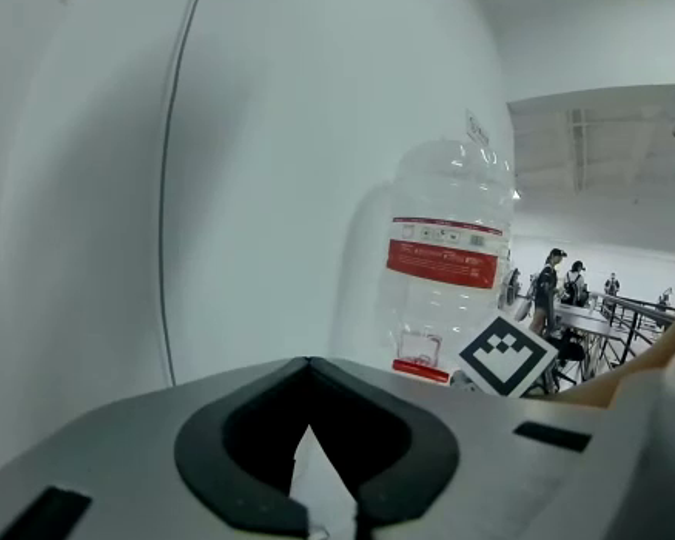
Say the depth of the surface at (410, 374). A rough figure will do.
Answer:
Approximately 41 centimeters
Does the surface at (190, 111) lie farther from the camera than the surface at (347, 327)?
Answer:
No
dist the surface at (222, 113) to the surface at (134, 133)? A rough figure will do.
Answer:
Approximately 13 centimeters
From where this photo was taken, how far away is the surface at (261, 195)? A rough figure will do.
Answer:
Approximately 35 centimeters
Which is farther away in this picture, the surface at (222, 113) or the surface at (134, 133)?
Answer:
The surface at (222, 113)
